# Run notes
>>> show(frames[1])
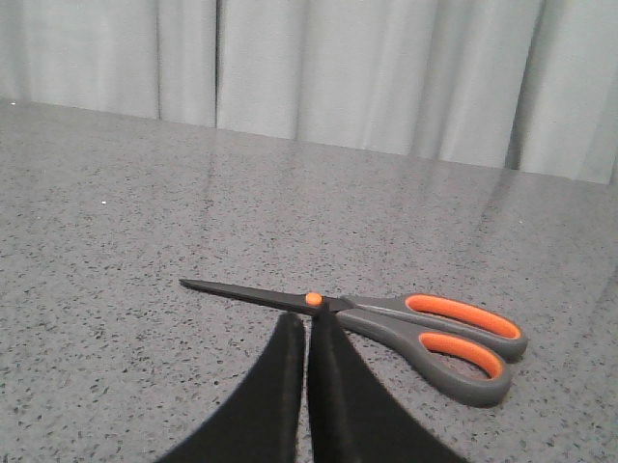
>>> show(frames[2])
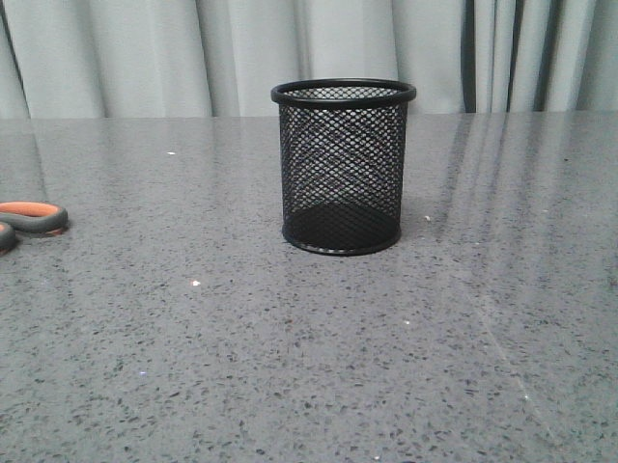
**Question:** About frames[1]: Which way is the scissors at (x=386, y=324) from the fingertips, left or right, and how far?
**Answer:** 0.045 m right.

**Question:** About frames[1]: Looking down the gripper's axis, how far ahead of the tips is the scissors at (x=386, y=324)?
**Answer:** About 0.130 m.

